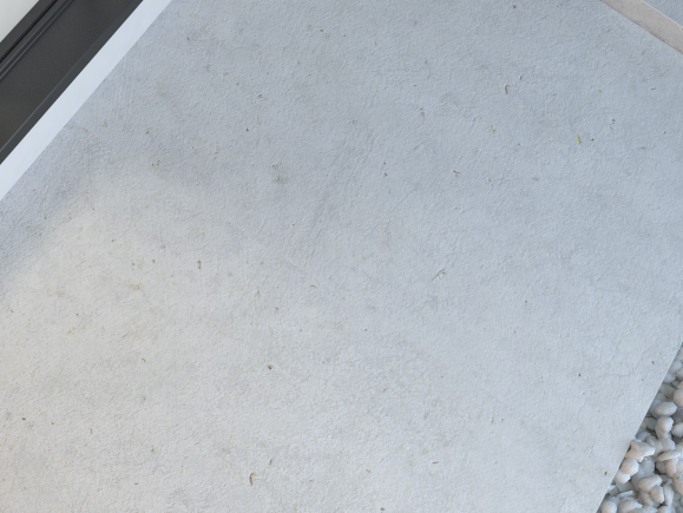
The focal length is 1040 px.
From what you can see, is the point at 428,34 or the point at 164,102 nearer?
the point at 164,102

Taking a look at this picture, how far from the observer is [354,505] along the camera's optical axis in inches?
66.6

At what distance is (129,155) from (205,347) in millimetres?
374

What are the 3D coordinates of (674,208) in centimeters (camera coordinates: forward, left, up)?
(204, -65, 9)

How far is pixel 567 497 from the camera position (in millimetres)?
1770

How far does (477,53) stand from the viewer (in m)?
2.08

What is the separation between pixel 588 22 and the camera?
2160 millimetres

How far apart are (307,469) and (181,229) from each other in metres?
0.47

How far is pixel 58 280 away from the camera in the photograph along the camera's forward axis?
1742 millimetres

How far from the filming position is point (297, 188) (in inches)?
74.5

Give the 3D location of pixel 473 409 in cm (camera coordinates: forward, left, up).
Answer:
(180, -23, -27)

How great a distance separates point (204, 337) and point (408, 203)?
46 centimetres

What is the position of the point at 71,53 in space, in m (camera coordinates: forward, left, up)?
(1.75, 0.44, 0.33)

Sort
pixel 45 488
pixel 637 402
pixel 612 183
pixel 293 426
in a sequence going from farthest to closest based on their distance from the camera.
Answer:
1. pixel 612 183
2. pixel 637 402
3. pixel 293 426
4. pixel 45 488

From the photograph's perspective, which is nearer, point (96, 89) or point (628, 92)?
point (96, 89)

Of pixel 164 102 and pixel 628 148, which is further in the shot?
pixel 628 148

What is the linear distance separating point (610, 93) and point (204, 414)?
1.04m

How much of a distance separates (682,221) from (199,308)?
0.95m

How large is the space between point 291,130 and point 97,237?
41 centimetres

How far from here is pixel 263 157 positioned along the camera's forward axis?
190 centimetres

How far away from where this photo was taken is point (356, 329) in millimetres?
1811

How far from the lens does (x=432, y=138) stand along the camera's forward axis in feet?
6.52

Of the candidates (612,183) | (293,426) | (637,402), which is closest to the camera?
(293,426)
